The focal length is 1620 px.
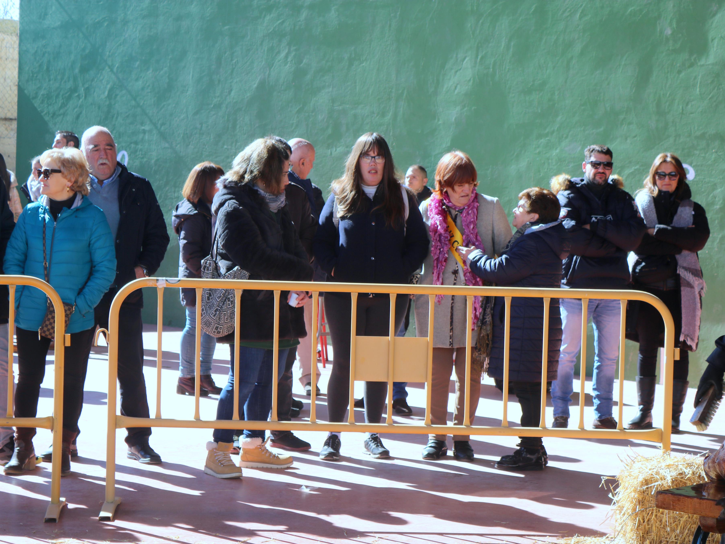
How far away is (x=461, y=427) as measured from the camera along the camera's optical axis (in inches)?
339

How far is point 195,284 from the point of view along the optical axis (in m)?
8.07

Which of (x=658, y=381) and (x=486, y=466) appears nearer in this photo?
(x=486, y=466)

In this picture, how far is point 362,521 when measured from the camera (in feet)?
25.9

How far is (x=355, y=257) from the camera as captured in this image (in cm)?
1006

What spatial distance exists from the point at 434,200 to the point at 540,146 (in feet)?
19.4

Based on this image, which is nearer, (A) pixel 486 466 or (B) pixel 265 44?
(A) pixel 486 466

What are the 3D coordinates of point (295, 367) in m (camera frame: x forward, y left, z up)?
(16.97, 0.71, -1.00)

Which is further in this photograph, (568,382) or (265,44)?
(265,44)

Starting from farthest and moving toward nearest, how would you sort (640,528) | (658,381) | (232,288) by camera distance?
(658,381), (232,288), (640,528)

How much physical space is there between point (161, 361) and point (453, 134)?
6.84 m

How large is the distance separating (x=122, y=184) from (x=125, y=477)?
6.32ft

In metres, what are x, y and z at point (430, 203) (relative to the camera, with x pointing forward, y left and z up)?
(10.64, -0.45, 0.45)

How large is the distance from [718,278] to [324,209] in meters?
5.74

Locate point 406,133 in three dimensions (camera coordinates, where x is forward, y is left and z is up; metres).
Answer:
(17.75, -0.48, 1.52)

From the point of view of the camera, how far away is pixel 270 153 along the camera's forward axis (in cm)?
926

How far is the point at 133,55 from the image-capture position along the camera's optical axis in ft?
69.1

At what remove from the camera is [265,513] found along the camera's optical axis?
8.06 meters

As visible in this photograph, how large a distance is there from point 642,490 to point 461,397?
11.2ft

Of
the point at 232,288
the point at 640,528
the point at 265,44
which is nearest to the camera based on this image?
the point at 640,528

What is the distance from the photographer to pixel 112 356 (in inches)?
311

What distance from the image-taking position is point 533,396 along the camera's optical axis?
9802mm

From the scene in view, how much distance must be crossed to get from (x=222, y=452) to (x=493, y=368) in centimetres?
174
